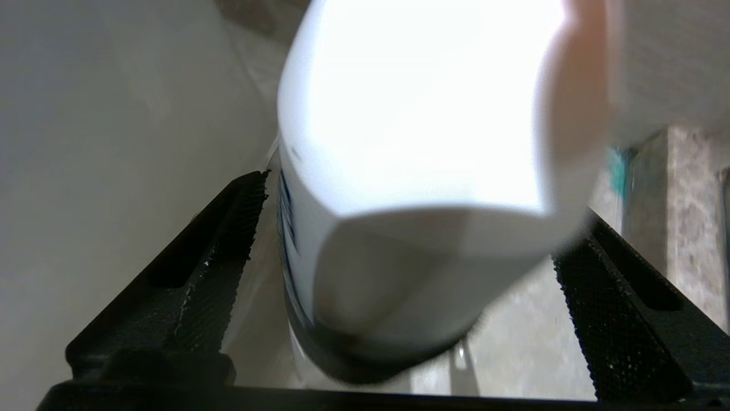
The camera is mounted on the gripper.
Prompt: In this photo, does pixel (1, 331) lie less than 23 cm from the point the shot was taken from? Answer yes or no.
Response: yes

Prompt: From the camera, how far is pixel (262, 319)? Measure in centimeters. Just the number.
Response: 26.1

Prompt: What's the range from the camera to pixel (87, 299)? Measure in centimeters. Just the number.
Response: 18.7

Prompt: What depth would a depth sensor at the camera report for pixel (619, 35)? Measure in centimeters. Just the number.
Response: 27.7

Prompt: Where along the depth axis is pixel (644, 146), counting from the camera? Measure in centimeters. Just the number.
Response: 35.4

Prompt: How far off is pixel (189, 88) from whoever took this picture? Measure in centimeters. Just the number.
Response: 20.9

Prompt: distance from camera to pixel (272, 53)? Measure in centimeters. Just the number.
Response: 39.6

Prompt: How far is pixel (272, 53) located from pixel (644, 146)? Measure in centimeters. Just the number.
Response: 39.1

